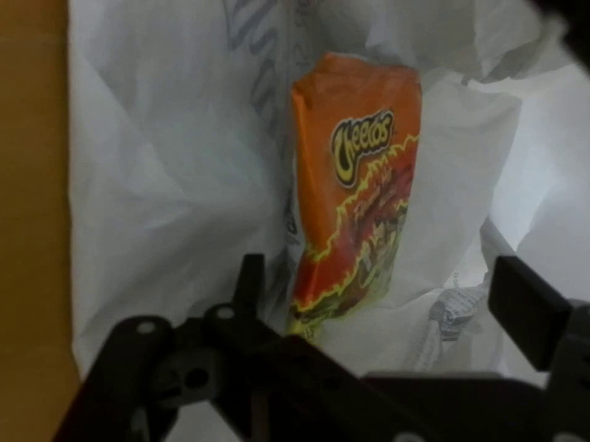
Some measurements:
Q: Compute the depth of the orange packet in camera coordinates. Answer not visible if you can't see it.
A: 18.4 cm
